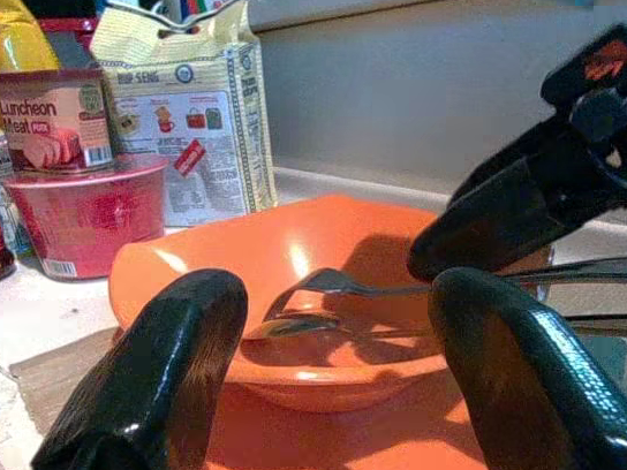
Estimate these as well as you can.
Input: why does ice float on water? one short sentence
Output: ice floats because it's less dense than liquid water.
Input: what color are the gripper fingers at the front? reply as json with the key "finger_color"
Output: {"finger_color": "black"}
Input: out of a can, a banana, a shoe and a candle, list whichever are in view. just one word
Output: can
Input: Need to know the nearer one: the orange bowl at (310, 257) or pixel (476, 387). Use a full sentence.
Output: Weighing the orange bowl at (310, 257) against pixel (476, 387) for camera distance, the nearer is pixel (476, 387).
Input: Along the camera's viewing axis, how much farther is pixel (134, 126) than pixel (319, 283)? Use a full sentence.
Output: Pixel (134, 126) sits deeper in the scene than pixel (319, 283), by 12.9 centimeters.
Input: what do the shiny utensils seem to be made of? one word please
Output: metal
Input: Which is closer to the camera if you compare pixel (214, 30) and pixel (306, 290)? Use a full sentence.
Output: Of the two, pixel (214, 30) and pixel (306, 290), the one nearest the camera is pixel (306, 290).
